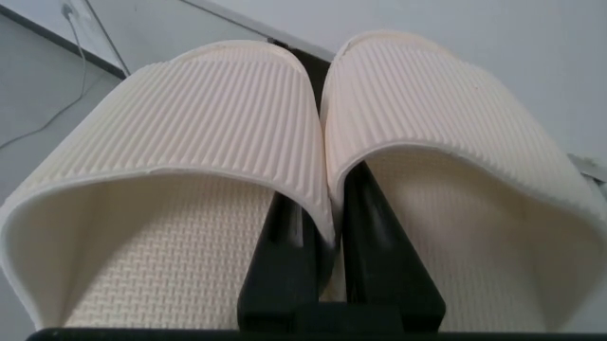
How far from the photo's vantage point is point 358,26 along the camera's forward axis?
19.5 cm

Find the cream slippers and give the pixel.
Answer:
(209, 123)

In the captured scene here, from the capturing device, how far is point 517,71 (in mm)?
171

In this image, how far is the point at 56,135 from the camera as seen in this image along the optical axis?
0.755 meters

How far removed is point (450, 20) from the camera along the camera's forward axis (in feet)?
0.550
